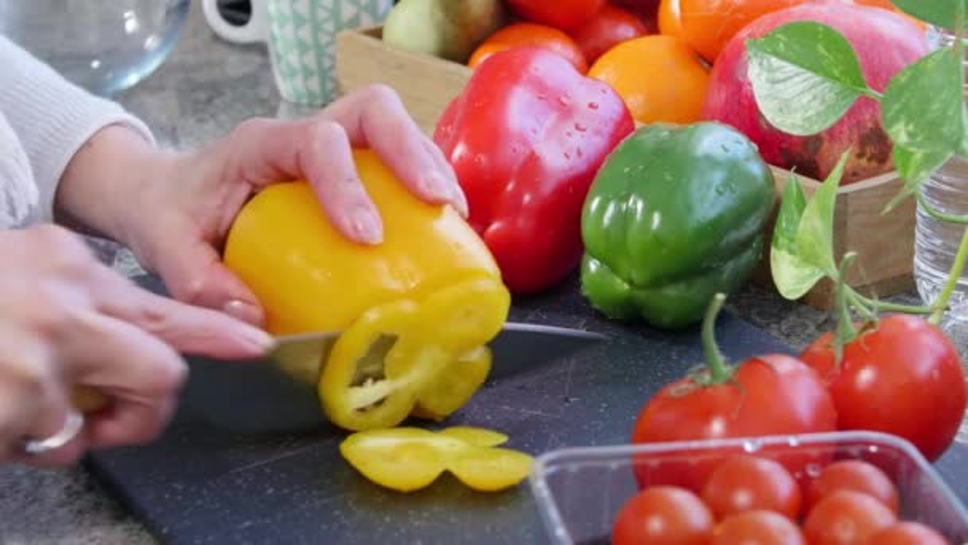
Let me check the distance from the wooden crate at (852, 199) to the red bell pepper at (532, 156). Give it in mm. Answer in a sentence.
distance from the wooden crate at (852, 199) to the red bell pepper at (532, 156) is roughly 131 millimeters

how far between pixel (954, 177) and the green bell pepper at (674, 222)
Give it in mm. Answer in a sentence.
The 3D distance between pixel (954, 177) and the green bell pepper at (674, 222) comes to 109 millimeters.

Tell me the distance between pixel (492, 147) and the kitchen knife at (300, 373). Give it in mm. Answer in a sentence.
In the real scene, pixel (492, 147) and the kitchen knife at (300, 373) are separated by 173 millimeters, point to point.

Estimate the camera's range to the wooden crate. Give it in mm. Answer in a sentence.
The camera's distance to the wooden crate comes out to 886 millimeters.

